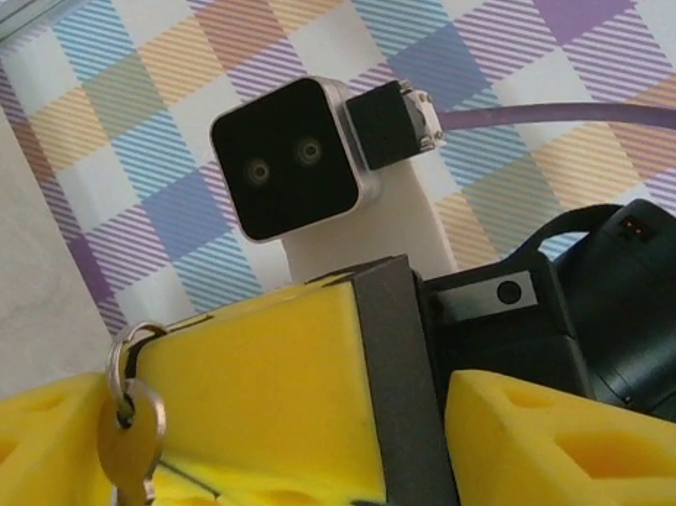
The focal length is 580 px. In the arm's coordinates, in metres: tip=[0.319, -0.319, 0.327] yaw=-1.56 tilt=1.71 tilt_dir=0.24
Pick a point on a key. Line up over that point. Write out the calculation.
Key: at (135, 478)
Going straight down, the gripper lands at: (283, 402)
Offset right in the image ≈ -0.007 m
Offset up in the image ≈ -0.013 m
Image right, in the arm's axes = (cos(yaw), sin(yaw)) = (cos(-1.56), sin(-1.56)) = (0.011, -1.000)
Image up, in the arm's axes = (-sin(yaw), cos(yaw)) = (1.000, 0.011)
Move = offset right · image right + offset up · image up = -0.007 · (0.011, -1.000) + (-0.013) · (1.000, 0.011) = (-0.013, 0.007) m
Goal = tip + move = (0.319, -0.319) + (-0.013, 0.007) = (0.306, -0.312) m
Length of the move = √((-0.013)² + 0.007²) = 0.015 m
Lined up to begin with (within 0.02 m)? 0.015 < 0.02, so yes
